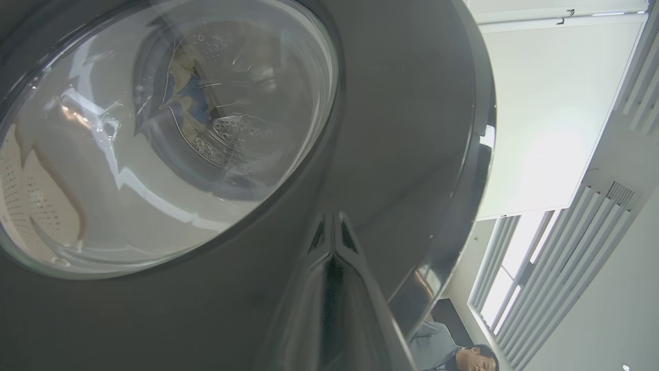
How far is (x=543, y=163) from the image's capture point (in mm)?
1111

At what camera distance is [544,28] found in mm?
832

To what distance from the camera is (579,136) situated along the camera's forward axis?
3.453 feet

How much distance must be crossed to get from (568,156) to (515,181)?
0.814 feet

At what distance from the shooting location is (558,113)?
0.99 m

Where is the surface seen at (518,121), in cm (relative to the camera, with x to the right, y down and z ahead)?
(76.6, -24.3, 100.6)

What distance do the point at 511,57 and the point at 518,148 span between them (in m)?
0.39

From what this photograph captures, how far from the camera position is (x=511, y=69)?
2.955ft

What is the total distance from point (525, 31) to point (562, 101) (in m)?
0.35

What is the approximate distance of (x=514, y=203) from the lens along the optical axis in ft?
4.01

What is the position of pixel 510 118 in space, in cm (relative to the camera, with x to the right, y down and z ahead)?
(72.7, -25.1, 99.7)

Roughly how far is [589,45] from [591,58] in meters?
0.05

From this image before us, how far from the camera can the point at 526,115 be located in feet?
3.26

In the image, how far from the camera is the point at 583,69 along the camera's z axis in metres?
0.91

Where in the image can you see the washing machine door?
(401, 128)
